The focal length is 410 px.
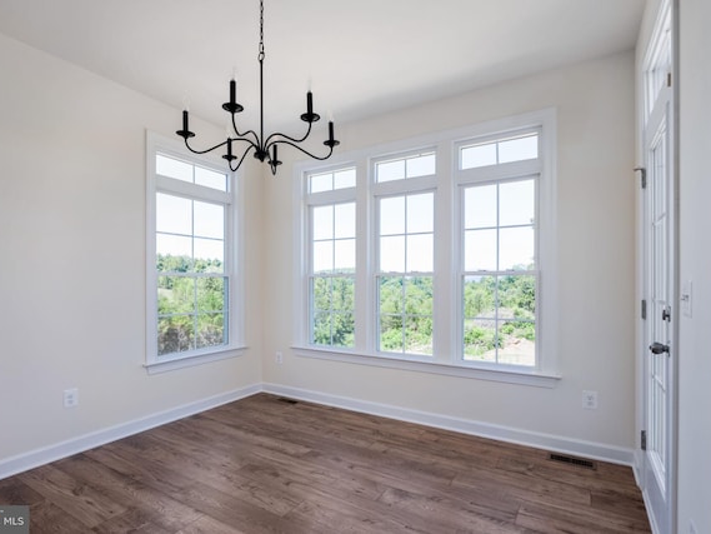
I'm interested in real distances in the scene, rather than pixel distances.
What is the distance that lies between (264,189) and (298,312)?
1435 mm

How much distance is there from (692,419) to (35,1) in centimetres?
367

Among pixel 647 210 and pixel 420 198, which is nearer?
pixel 647 210

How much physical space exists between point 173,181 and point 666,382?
373cm

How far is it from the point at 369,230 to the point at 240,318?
1657mm

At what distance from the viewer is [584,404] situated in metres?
2.94

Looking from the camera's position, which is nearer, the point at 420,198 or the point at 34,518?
the point at 34,518

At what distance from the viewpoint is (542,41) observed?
2.71m

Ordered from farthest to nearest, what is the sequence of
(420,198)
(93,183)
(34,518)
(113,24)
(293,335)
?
(293,335) > (420,198) > (93,183) > (113,24) > (34,518)

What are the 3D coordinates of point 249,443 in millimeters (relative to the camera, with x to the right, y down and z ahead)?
(-818, 1353, 3096)

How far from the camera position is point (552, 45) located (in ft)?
9.04

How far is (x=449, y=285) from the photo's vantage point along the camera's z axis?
11.3 feet

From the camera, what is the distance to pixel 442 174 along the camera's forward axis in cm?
349

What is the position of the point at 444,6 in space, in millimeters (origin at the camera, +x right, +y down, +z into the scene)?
(508, -1497, 2360)

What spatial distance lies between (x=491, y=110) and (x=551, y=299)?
61.1 inches

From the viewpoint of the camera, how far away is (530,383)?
10.2 ft

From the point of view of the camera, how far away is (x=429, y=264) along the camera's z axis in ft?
11.8

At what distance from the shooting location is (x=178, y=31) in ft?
8.33

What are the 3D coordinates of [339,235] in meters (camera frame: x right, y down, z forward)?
(-0.17, -0.32, 4.13)

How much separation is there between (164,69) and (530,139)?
2.83m

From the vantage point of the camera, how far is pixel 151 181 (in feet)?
11.2

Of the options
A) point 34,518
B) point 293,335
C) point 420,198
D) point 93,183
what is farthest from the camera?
point 293,335

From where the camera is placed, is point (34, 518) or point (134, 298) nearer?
point (34, 518)
